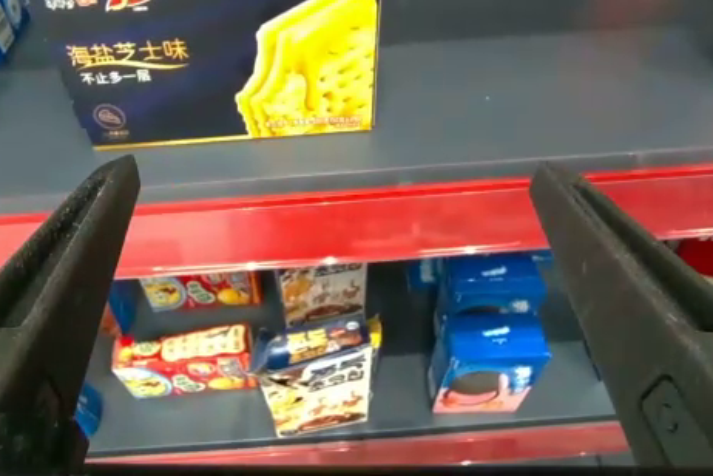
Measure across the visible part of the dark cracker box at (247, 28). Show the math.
True size ~ 15.9 cm
Edge pixels: (48, 42), (378, 19)
Apparent size = sqrt((378 - 48)**2 + (42 - 19)**2) = 331 px
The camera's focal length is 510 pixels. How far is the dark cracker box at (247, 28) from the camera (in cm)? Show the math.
Distance = focal length * true size / apparent size = 510 * 15.9 / 331 = 24.5 cm
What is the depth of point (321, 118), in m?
0.281
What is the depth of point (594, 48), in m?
0.330
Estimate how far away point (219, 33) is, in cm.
24.4
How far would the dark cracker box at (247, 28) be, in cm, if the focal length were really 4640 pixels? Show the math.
Distance = focal length * true size / apparent size = 4640 * 15.9 / 331 = 222.9 cm
